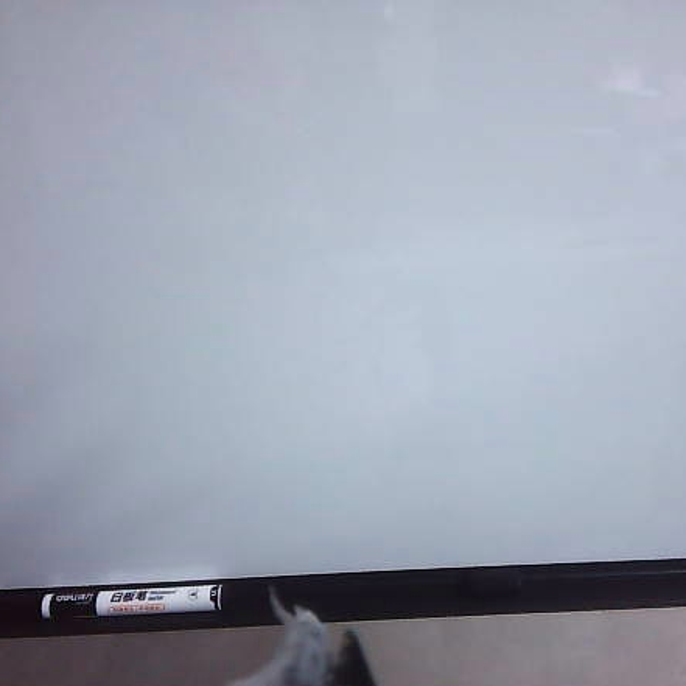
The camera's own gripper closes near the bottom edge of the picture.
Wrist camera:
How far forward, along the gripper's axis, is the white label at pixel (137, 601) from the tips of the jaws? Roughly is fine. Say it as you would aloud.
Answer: Two hundred fifty-four millimetres
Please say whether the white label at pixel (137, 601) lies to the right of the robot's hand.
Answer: No
